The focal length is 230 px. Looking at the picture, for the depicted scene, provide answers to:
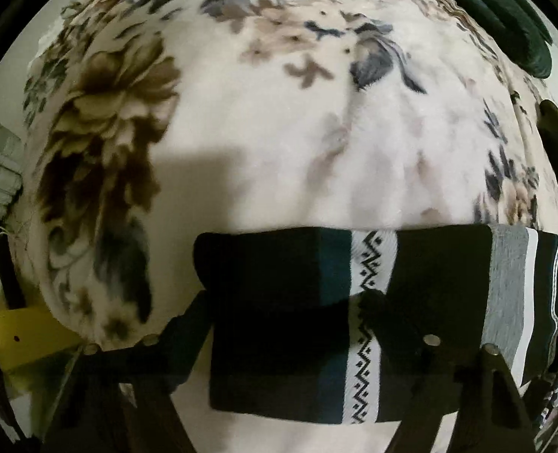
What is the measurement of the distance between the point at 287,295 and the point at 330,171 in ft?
0.193

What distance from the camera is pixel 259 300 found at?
0.095 m

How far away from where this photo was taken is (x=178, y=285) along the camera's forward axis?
10.3 centimetres

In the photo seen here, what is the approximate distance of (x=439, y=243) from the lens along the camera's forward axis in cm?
9.3

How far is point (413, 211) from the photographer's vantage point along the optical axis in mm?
102

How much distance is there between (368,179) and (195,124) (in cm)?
9.1

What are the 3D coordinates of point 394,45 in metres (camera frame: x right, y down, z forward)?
(0.088, -0.143, 0.122)

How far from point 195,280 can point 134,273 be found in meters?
0.037

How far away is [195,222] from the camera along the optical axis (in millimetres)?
104

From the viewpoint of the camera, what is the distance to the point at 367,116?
107 mm

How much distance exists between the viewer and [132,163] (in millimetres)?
107

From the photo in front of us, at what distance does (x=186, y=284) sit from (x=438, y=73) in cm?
23.6

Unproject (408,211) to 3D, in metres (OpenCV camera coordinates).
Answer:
(0.064, -0.007, 0.102)

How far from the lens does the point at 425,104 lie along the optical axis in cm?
11.4

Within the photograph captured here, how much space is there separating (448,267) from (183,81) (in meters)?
0.177

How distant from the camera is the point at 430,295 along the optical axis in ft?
0.300

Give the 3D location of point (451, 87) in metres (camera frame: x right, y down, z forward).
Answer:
(0.141, -0.117, 0.125)

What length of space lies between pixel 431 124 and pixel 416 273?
9.5 centimetres
